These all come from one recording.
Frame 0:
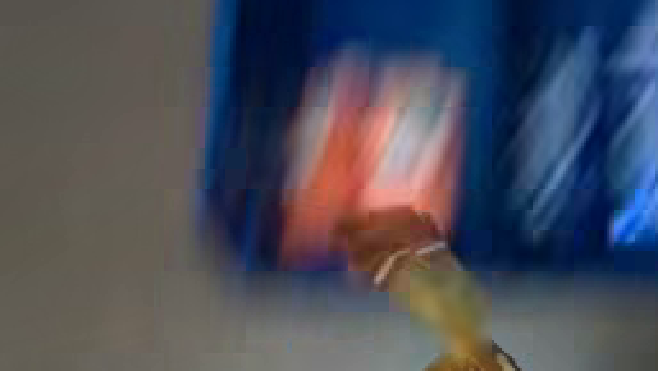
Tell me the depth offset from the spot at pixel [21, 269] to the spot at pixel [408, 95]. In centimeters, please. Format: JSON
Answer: {"result_cm": -6.8}
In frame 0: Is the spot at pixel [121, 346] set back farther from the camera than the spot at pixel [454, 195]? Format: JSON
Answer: {"result": true}
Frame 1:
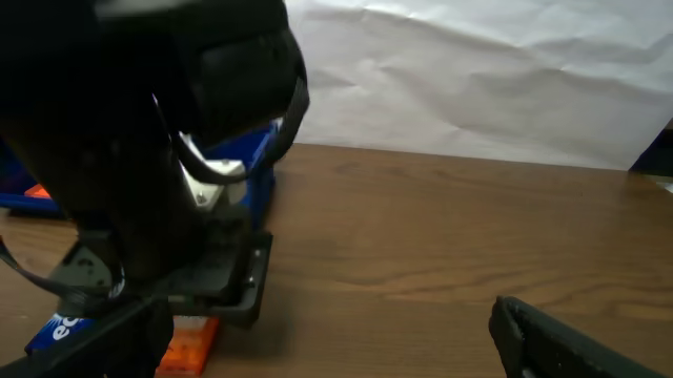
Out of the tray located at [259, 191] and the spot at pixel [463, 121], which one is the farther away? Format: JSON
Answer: {"result": "spot at pixel [463, 121]"}
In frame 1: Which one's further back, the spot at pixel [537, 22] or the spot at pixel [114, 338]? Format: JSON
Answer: {"result": "spot at pixel [537, 22]"}
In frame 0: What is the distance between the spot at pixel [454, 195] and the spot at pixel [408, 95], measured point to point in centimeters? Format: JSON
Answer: {"result_cm": 4.4}
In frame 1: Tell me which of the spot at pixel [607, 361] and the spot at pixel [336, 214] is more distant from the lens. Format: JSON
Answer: {"result": "spot at pixel [336, 214]"}
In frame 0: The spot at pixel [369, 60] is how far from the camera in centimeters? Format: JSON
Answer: {"result_cm": 33.6}
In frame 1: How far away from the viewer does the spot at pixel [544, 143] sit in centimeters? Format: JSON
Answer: {"result_cm": 57.6}
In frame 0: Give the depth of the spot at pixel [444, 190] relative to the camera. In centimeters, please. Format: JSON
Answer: {"result_cm": 31.1}
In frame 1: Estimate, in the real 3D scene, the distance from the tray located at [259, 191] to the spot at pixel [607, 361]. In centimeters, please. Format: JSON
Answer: {"result_cm": 35.1}
